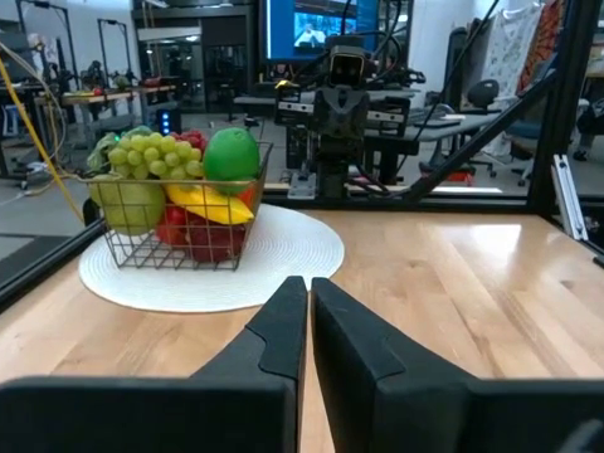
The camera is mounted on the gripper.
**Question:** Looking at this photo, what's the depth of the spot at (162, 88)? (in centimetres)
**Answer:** 491.6 centimetres.

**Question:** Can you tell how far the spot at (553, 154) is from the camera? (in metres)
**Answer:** 0.712 metres.

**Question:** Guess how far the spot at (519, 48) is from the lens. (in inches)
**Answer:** 206.0 inches.

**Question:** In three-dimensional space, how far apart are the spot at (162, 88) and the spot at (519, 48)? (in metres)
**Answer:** 4.420 metres.

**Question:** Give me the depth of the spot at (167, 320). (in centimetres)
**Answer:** 41.1 centimetres.

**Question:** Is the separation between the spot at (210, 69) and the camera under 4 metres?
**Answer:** No.

